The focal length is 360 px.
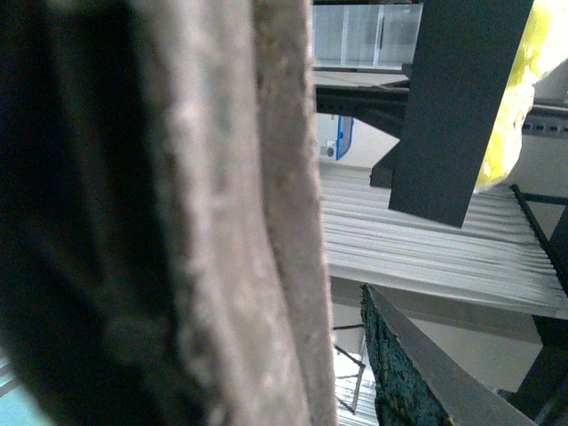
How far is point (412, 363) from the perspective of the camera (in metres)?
0.069

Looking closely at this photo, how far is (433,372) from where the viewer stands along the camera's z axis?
6.7cm

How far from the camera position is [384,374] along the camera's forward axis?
80 mm

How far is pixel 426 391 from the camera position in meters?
0.065

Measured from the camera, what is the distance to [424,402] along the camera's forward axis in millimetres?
66

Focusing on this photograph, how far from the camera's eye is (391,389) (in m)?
0.077

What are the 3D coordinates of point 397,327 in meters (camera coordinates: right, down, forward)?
(0.025, 0.024, 0.079)

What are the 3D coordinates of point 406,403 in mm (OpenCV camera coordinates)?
(25, 38, 71)

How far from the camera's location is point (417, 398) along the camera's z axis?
0.068 metres

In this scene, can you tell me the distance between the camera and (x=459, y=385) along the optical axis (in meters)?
0.065

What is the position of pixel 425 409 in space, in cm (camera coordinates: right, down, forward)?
(2.6, 3.6, 6.5)

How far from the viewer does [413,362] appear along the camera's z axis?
69 mm
